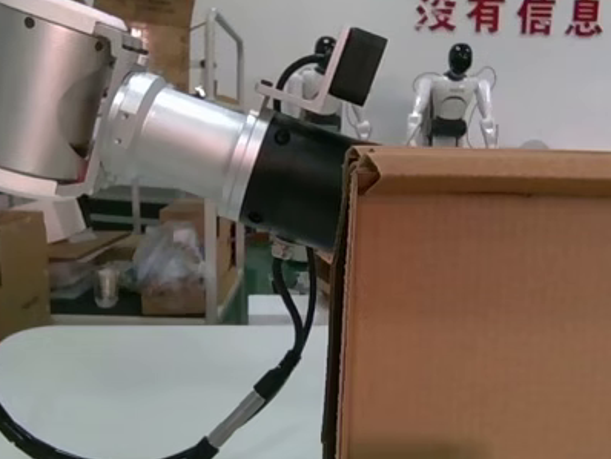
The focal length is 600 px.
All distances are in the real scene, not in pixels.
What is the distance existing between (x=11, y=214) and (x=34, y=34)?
1.47 m

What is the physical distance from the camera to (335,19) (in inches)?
167.04

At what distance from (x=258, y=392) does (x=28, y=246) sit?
4.553 feet

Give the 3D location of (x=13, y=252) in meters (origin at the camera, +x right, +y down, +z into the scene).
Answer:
(-0.738, 0.059, 1.534)

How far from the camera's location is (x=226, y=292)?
6.112ft

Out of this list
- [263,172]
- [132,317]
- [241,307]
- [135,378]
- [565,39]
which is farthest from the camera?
[565,39]

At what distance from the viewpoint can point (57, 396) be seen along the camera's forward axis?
570 mm

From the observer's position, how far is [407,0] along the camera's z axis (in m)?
4.21

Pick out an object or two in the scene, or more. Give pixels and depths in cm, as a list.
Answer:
- paper box [567,387]: 20.3 cm

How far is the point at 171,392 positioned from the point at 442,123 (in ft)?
10.80

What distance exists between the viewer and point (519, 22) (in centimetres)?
420.2

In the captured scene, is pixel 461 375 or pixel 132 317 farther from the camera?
pixel 132 317

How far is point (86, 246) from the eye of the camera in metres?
2.03

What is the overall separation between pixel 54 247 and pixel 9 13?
1.77m

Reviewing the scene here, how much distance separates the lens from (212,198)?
1.229 ft

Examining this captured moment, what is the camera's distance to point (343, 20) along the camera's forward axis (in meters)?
4.24

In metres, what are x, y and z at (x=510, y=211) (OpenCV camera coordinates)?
(0.069, -0.006, 0.201)
